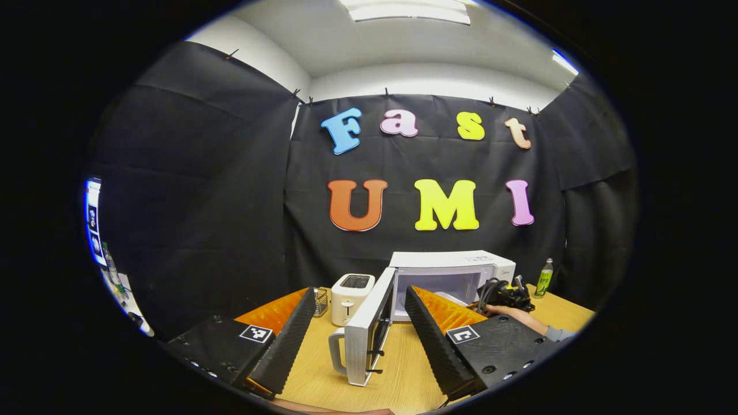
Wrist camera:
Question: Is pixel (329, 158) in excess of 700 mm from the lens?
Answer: Yes.

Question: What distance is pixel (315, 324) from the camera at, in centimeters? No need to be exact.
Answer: Estimated at 46 cm.

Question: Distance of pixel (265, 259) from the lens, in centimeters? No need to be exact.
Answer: About 77 cm.

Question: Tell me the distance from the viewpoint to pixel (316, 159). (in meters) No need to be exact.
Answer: The camera is 0.98 m from pixel (316, 159).

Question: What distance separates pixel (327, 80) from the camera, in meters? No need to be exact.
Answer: 1.32 m.

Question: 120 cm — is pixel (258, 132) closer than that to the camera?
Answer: Yes.

